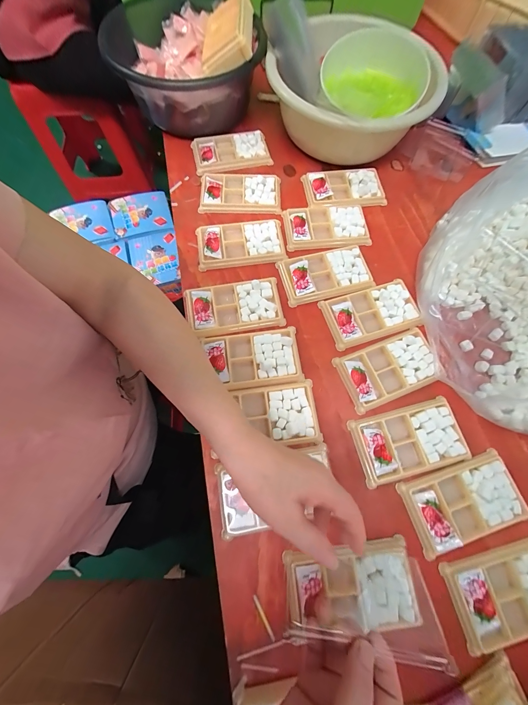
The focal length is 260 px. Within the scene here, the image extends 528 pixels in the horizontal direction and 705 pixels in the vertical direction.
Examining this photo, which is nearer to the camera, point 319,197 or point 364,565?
point 364,565

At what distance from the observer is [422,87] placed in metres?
0.425

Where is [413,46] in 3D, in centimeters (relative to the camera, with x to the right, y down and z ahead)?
(23.9, -49.0, 41.8)

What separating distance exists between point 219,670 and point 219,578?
202mm

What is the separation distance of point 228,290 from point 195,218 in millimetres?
145

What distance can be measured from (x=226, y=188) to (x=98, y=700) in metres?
0.725

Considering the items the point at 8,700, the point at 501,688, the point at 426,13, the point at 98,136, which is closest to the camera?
the point at 501,688

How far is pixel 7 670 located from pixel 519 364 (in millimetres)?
812

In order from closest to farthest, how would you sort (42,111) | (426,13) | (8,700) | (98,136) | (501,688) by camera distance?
(501,688)
(8,700)
(426,13)
(42,111)
(98,136)

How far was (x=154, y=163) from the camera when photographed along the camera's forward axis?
3.843 ft

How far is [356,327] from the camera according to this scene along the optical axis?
371mm

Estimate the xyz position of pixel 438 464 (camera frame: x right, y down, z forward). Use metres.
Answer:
(0.213, 0.137, 0.319)

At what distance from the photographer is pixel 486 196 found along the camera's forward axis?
0.409m

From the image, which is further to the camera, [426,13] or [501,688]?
[426,13]

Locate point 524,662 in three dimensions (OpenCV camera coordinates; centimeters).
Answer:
(26.7, 31.8, 26.8)

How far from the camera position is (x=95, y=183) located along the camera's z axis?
1078 millimetres

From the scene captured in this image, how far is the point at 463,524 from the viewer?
305mm

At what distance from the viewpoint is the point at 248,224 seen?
41.9 cm

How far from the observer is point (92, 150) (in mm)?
1377

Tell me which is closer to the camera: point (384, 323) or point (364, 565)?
point (364, 565)

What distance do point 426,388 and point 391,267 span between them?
8.00 inches

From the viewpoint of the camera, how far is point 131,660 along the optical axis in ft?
1.208

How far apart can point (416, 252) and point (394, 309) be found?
126 millimetres
